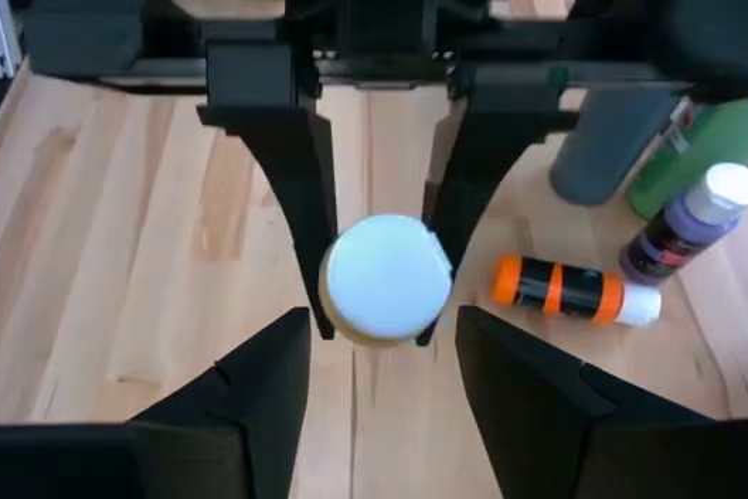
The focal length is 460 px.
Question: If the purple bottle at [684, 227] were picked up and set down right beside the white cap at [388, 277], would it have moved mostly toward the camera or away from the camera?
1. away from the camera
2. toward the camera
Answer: 2

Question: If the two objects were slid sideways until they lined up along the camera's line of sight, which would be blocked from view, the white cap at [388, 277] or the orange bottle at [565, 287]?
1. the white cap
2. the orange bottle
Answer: 2

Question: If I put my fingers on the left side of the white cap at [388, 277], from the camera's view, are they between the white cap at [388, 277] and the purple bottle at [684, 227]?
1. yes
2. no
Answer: 2

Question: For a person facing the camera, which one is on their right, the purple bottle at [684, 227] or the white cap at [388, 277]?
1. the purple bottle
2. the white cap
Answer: 2

